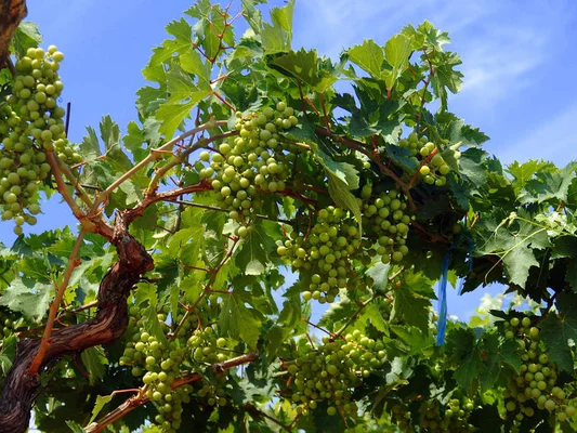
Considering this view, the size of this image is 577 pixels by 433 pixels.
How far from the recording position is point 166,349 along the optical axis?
3.89 metres

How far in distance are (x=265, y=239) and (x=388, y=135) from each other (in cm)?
72

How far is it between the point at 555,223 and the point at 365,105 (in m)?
0.94

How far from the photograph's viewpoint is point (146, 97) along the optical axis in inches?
150

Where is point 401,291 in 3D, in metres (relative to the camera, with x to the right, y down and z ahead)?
(0.53, 0.35, 3.80)

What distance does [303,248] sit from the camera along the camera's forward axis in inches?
131

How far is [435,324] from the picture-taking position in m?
4.89

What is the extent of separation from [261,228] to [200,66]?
0.73 meters

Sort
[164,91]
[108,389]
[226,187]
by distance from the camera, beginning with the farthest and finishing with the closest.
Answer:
[108,389] > [164,91] > [226,187]

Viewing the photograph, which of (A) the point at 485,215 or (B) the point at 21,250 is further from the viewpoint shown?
(B) the point at 21,250

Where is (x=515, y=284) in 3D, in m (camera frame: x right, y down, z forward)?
(0.96, 0.29, 3.43)

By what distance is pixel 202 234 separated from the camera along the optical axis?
11.8ft

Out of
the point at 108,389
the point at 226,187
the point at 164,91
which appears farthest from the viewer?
the point at 108,389

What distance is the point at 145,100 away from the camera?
150 inches

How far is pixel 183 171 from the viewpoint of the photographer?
3863 millimetres

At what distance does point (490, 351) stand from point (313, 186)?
103cm

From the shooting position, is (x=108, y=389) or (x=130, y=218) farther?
(x=108, y=389)

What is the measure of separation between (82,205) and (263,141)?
147 centimetres

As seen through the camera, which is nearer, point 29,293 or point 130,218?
point 130,218

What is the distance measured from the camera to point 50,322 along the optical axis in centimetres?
326

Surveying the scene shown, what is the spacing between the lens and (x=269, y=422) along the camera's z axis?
4961 millimetres

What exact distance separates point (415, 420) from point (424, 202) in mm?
1456

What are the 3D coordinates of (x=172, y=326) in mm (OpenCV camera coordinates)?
(-615, 583, 4312)
